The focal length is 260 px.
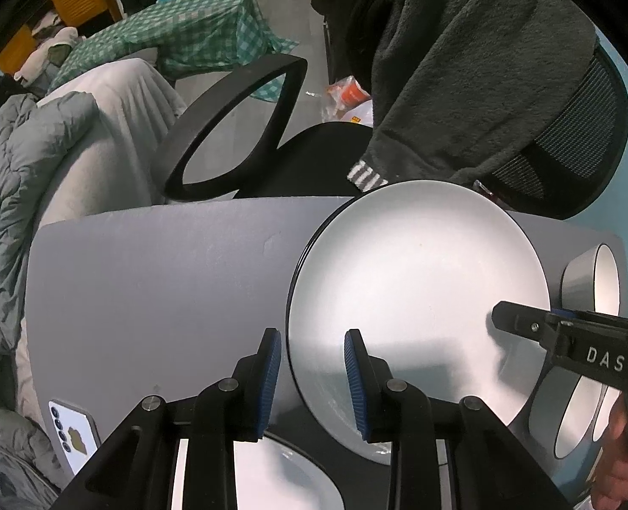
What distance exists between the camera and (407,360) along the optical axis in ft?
0.474

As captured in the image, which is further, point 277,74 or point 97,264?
point 277,74

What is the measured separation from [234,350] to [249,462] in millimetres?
87

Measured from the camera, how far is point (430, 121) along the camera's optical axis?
334mm

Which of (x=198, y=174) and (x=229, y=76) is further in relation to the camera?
(x=198, y=174)

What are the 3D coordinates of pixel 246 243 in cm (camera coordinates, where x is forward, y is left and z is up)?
(17.2, 4.5, 0.8)

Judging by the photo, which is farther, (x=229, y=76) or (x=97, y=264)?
(x=229, y=76)

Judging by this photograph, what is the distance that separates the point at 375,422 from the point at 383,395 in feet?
0.033

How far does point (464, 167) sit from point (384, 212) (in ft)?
1.069

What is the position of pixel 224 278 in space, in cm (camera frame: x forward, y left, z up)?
(16.6, 5.9, -1.5)

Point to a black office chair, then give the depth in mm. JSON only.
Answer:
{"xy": [236, 123], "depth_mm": 937}

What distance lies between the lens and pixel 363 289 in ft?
0.490

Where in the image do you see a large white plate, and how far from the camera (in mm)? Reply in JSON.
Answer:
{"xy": [418, 296], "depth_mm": 153}

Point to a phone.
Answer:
(73,432)

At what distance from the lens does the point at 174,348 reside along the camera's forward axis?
6.10 inches

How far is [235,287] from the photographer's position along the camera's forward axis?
166mm

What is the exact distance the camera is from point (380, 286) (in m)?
0.152

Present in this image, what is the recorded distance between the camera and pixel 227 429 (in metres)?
0.057

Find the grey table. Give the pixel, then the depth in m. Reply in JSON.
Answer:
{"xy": [164, 288], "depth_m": 0.162}

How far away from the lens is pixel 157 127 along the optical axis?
0.705m

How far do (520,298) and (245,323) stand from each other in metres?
0.186

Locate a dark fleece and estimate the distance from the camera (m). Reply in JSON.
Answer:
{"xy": [461, 76], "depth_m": 0.248}
